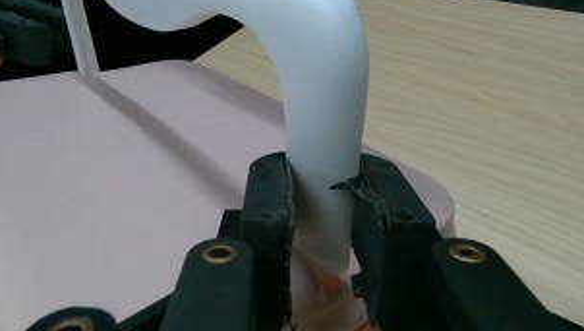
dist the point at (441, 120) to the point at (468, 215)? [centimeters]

11.3

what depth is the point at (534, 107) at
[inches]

15.2

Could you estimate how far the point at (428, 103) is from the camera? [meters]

0.425

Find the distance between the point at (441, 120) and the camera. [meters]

0.403

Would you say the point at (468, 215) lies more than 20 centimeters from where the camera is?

Yep

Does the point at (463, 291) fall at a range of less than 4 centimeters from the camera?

Nope

